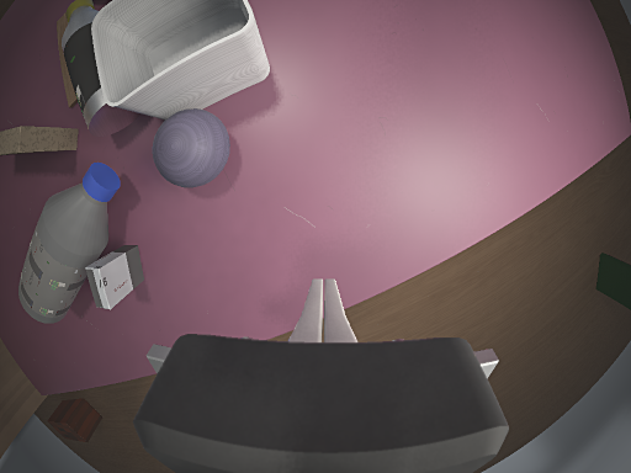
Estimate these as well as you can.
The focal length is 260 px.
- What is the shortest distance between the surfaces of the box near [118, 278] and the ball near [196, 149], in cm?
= 8
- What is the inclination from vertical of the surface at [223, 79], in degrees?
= 0
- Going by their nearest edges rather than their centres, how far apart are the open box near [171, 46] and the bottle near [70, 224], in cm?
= 6
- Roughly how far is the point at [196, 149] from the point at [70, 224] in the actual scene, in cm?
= 12
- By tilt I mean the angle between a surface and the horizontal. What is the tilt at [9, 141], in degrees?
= 0
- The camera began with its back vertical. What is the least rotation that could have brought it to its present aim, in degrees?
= 74
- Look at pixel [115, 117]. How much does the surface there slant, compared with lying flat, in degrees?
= 90
